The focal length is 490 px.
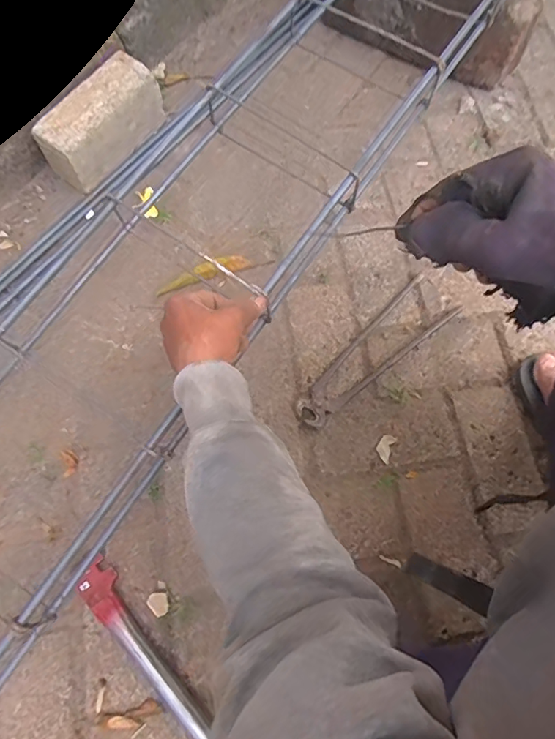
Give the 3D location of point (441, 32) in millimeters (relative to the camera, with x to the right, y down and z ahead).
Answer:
(273, -563, 812)

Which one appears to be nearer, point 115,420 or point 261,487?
point 261,487

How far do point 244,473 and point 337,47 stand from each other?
0.860 m

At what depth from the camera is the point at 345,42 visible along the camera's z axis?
0.892 meters

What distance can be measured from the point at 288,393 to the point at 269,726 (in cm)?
48.6

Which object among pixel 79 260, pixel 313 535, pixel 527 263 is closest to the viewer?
pixel 527 263

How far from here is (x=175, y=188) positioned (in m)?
0.791

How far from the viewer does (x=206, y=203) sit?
79.3 centimetres

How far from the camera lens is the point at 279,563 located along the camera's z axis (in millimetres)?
325

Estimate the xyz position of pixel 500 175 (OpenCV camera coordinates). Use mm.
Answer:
(133, -116, 290)

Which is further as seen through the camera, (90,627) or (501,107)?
(501,107)

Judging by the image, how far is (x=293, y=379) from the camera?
0.702m

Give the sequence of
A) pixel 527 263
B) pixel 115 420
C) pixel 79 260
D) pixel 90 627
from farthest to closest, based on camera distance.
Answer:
pixel 79 260
pixel 115 420
pixel 90 627
pixel 527 263

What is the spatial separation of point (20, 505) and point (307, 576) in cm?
48.3

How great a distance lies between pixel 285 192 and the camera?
805mm

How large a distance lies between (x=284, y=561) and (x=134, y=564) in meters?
0.365

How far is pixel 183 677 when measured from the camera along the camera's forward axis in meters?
0.570

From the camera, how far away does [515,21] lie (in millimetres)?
741

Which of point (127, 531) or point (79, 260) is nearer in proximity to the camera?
point (127, 531)

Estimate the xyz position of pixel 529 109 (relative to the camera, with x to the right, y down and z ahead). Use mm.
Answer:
(446, -460, 860)

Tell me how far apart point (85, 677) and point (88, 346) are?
1.402 feet

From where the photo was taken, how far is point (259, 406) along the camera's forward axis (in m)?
0.689

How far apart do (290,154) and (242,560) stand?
2.300 feet
